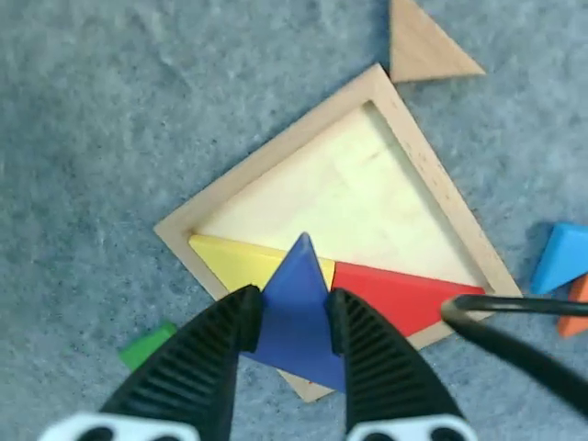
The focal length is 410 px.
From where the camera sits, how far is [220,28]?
0.166 m

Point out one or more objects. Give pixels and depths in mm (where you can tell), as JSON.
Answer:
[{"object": "blue triangle", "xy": [300, 347]}, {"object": "tray", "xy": [277, 159], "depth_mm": 175}]

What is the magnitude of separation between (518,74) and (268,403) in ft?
0.669

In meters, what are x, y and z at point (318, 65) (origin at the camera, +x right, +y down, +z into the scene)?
(0.006, -0.062, 0.166)

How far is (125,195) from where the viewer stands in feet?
0.650

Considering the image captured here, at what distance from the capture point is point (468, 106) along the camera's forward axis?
165 millimetres

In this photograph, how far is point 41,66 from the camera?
7.10 inches

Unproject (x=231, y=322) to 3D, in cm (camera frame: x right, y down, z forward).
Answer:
(-1.8, 2.6, 10.5)

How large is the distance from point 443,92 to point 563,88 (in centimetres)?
4.5

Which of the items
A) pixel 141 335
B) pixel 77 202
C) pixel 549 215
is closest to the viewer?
pixel 549 215

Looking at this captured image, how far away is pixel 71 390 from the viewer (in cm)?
25.0

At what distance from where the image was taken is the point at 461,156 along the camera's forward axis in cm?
17.3

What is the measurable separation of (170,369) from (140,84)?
134mm

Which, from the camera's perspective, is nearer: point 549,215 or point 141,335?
point 549,215

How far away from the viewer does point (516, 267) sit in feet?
0.617

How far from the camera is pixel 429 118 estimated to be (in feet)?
0.555

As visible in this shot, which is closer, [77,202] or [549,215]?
[549,215]

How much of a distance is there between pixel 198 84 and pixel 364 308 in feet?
0.389
